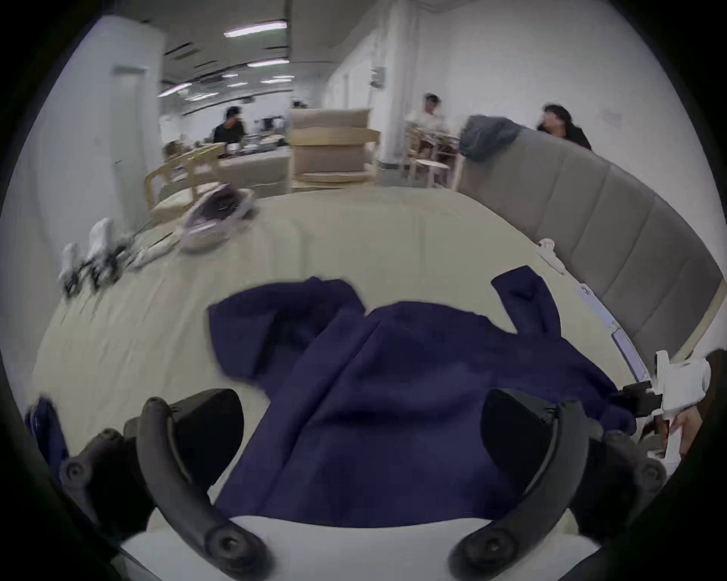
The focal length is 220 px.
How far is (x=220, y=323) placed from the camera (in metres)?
0.250

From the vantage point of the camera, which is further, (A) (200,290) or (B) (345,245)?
(B) (345,245)

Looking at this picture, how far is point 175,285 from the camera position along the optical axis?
0.344 meters

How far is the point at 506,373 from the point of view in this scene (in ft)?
0.752

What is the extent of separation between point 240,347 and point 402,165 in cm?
320.2

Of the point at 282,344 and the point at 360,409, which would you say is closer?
the point at 360,409

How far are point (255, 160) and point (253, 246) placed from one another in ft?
4.774

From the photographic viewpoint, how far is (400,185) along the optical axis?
2.513 m

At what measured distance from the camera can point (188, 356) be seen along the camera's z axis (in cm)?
23.7

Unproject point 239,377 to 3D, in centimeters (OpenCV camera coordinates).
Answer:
(-15.2, 10.6, 22.4)

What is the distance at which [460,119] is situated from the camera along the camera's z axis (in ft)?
6.678

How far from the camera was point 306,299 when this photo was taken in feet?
0.889

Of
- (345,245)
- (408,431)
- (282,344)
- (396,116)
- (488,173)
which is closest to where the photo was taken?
(408,431)

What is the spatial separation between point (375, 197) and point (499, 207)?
490mm

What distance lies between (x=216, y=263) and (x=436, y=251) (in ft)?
1.605

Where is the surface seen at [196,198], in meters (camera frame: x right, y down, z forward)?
(-0.906, -0.505, 0.867)

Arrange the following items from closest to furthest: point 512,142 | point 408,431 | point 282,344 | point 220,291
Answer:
point 408,431, point 282,344, point 220,291, point 512,142

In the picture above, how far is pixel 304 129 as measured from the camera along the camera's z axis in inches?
33.46

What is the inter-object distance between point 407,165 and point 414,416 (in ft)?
11.363

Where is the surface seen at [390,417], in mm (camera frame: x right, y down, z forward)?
(27, 126, 191)

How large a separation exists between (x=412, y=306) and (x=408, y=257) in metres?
0.171

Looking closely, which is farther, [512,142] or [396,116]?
[396,116]

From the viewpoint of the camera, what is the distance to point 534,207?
1.785ft
